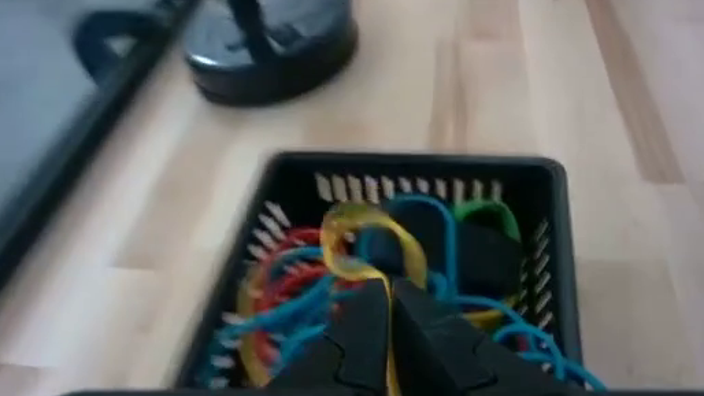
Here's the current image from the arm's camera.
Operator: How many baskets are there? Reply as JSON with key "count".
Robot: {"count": 1}
Operator: is the spot located at (271, 32) nearer to camera compared to point (584, 84)
Robot: No.
Operator: Of point (547, 306) and point (223, 243), which has the smaller depth? Reply in plain English.
Robot: Comparing point (547, 306) with point (223, 243), the nearer to the camera is point (547, 306).
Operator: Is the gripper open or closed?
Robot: Closed, or nearly so
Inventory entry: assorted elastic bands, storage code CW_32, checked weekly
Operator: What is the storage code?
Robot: CW_32
Operator: How far from the camera would you say the black bin located at (417, 173) is in millimetres? Reply in plain English.
Robot: The black bin located at (417, 173) is at a depth of 173 mm.
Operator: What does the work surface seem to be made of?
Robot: Light wood
